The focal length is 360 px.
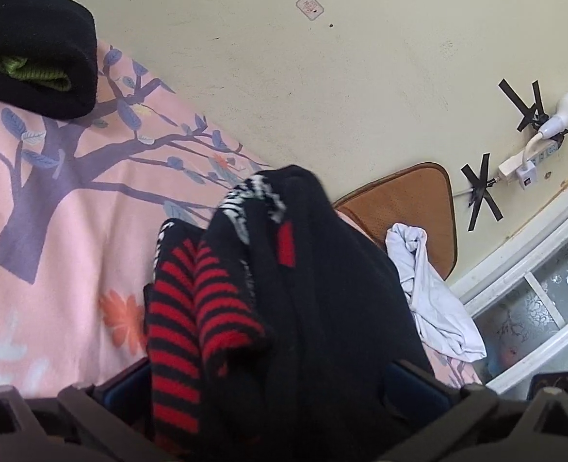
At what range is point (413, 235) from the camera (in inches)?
24.31

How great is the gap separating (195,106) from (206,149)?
0.097 meters

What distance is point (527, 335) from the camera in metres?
0.719

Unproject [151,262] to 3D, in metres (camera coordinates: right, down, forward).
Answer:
(-0.075, 0.017, 0.195)

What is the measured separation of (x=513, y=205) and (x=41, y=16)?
91.2 cm

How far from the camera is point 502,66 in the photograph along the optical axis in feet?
1.639

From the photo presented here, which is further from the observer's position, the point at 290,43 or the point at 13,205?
the point at 290,43

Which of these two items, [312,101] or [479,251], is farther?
[479,251]

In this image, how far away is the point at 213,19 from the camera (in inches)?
15.23

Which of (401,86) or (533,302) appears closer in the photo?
(401,86)

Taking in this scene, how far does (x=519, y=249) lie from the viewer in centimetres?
79.1

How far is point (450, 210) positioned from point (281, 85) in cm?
42.8

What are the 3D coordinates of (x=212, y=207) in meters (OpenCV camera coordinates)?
(-0.060, -0.021, 0.300)

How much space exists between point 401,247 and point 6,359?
0.606 m

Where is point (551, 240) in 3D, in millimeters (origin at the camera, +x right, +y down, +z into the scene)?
(695, -2, 757)

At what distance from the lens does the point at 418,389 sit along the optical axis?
4.29 inches

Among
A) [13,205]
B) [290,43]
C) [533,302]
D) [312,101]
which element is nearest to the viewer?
[13,205]

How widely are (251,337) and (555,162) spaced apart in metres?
0.895

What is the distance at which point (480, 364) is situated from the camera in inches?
30.81

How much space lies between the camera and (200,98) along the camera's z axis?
0.452 meters

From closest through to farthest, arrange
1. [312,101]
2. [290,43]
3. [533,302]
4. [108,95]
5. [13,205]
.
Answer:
[13,205] < [108,95] < [290,43] < [312,101] < [533,302]

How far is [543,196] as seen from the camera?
29.35 inches

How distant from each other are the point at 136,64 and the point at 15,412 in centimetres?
42.3
